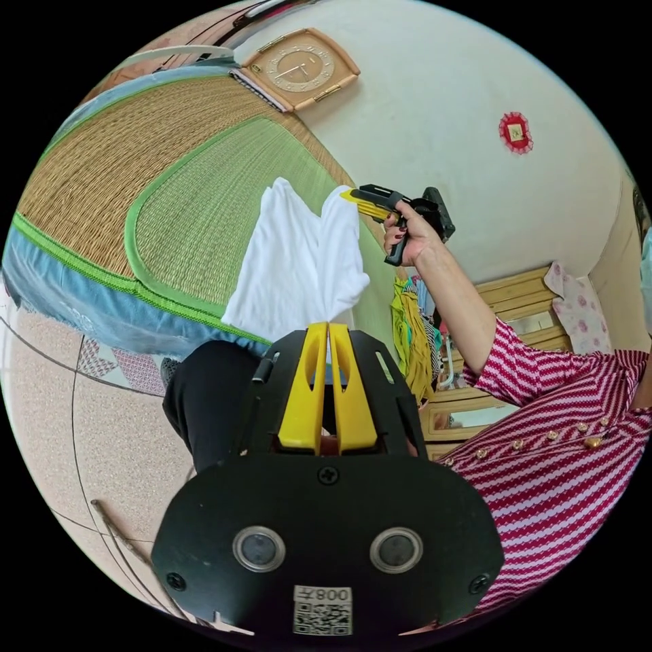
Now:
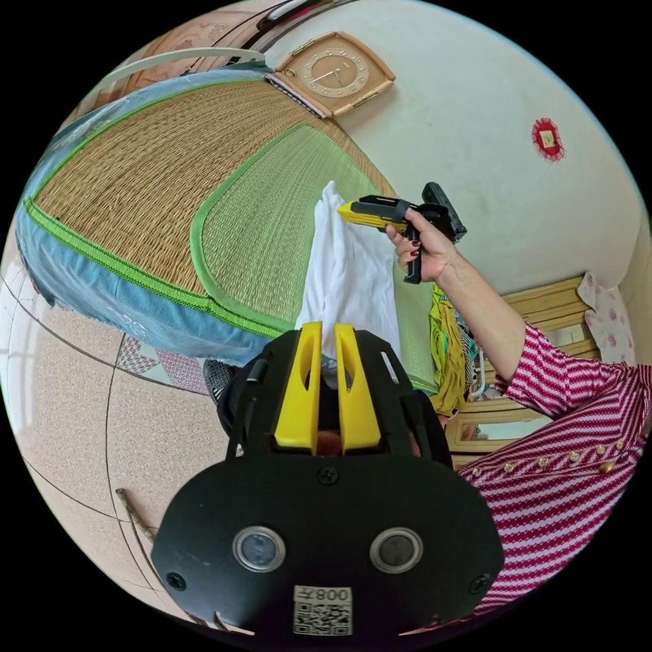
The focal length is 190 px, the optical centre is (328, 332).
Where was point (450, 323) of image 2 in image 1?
[413, 314]
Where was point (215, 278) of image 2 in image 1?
[144, 261]
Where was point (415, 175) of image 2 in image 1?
[374, 167]
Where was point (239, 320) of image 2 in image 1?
[166, 303]
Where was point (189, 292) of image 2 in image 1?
[119, 275]
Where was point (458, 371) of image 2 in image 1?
[424, 360]
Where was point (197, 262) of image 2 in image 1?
[128, 247]
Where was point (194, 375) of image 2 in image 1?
[152, 377]
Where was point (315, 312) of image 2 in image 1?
[250, 296]
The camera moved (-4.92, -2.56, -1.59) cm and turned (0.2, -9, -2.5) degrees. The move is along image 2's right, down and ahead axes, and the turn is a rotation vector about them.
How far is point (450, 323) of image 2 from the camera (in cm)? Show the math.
Same point in image 1: (413, 314)
Lens distortion: too large to triangulate
Depth ≈ 98.7 cm
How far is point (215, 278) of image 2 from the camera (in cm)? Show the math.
Same point in image 1: (144, 261)
Lens distortion: too large to triangulate
Depth ≈ 19.1 cm
